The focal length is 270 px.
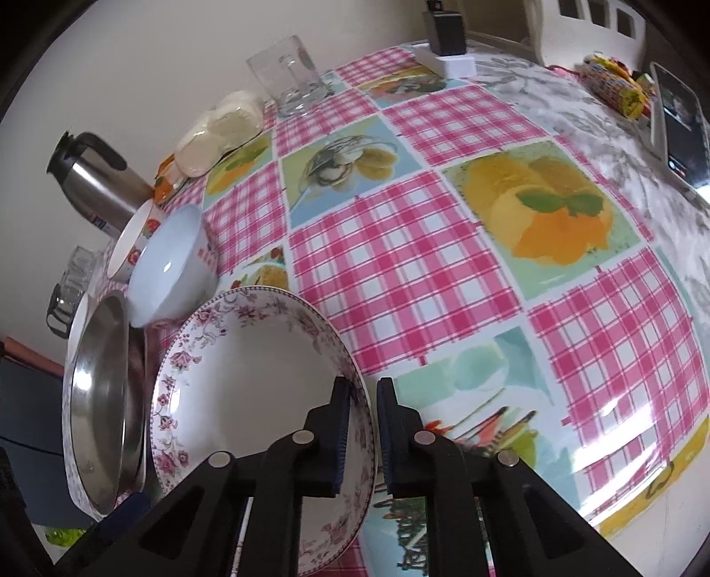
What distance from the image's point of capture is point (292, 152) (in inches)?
10.01

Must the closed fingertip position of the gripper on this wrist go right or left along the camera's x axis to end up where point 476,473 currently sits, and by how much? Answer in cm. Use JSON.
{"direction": "right", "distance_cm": 3.3}

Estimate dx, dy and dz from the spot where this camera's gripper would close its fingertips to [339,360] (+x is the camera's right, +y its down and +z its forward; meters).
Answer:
(-0.011, -0.014, 0.000)

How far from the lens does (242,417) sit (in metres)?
0.153

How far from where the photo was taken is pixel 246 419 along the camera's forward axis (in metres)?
0.152

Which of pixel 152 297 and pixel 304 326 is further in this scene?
pixel 152 297

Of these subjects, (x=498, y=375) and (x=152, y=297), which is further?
(x=152, y=297)

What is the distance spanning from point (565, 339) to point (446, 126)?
20.2 centimetres

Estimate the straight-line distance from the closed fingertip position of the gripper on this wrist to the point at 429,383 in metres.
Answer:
0.034

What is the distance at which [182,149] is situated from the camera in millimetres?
283

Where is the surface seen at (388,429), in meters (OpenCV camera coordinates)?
(0.009, 0.038, 0.083)

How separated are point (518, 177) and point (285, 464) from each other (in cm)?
21.2

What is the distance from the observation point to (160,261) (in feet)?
0.701

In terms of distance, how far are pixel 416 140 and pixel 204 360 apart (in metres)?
0.246

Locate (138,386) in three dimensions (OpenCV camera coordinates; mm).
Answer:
(-183, 61, 165)

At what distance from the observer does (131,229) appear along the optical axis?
26.7 cm

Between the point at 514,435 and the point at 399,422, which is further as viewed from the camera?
the point at 514,435

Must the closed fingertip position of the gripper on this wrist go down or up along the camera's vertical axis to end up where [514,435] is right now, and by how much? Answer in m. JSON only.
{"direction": "down", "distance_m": 0.022}

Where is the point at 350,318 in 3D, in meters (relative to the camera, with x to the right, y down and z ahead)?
(-0.006, 0.003, 0.160)

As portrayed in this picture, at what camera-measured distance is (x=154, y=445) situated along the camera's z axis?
0.477ft

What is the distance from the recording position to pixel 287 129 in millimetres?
285

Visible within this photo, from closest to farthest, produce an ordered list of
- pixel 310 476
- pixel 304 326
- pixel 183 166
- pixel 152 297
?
pixel 310 476, pixel 304 326, pixel 152 297, pixel 183 166

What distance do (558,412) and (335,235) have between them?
6.97 inches

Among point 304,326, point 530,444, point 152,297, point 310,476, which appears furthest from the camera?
point 152,297

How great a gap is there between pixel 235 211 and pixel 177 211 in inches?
2.53

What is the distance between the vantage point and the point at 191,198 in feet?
1.037

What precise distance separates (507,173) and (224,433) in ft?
0.885
